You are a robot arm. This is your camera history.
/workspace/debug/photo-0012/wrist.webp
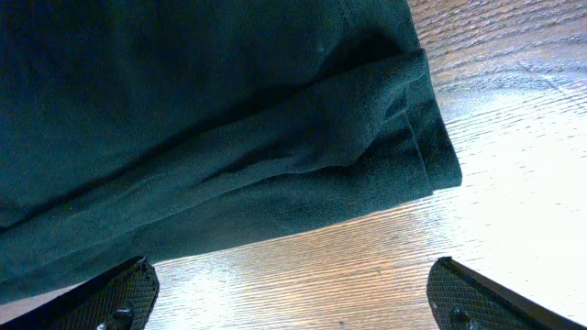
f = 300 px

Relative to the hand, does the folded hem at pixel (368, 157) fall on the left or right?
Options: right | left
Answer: right
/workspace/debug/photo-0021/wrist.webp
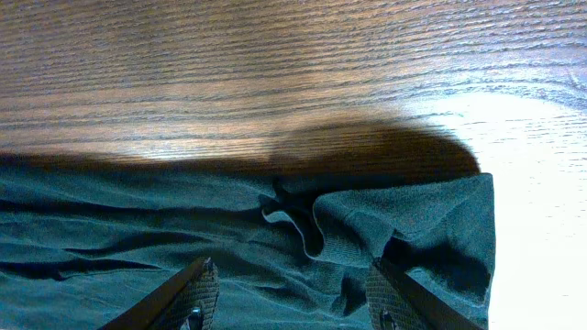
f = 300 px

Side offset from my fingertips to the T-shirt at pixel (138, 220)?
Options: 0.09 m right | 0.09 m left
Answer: 0.09 m left
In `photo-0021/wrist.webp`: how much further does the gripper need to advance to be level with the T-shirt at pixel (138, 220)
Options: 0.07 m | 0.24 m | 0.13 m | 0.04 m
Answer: 0.07 m
